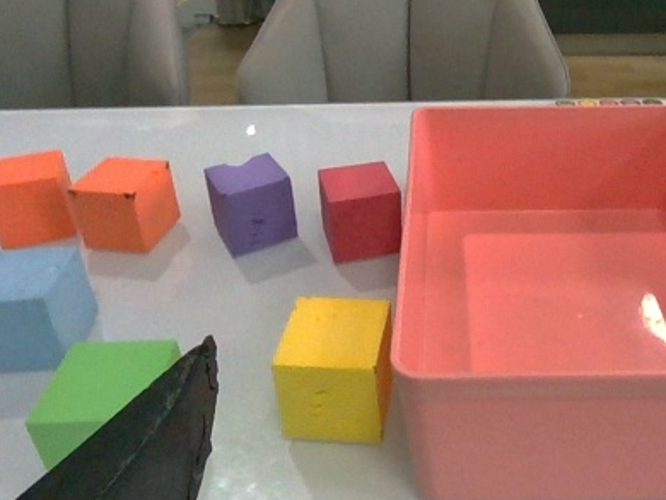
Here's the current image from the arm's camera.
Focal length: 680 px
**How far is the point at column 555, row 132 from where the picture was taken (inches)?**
22.6in.

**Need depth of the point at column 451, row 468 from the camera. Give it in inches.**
13.9in.

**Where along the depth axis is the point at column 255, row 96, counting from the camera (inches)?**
37.7in.

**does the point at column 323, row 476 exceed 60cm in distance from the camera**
No.

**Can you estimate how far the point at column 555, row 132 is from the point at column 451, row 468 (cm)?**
33.6cm.

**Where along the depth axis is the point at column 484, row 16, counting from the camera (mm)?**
991mm.

